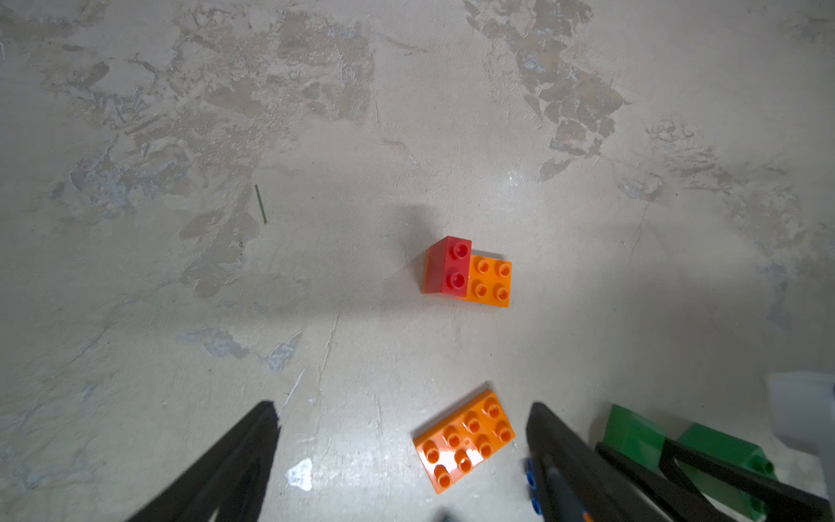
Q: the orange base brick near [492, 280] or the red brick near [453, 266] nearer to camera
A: The red brick.
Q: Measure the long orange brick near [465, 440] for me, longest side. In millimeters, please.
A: 63 mm.
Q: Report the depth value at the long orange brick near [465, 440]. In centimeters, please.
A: 19.1 cm.
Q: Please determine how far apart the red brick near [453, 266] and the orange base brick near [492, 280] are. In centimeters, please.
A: 4.7 cm.
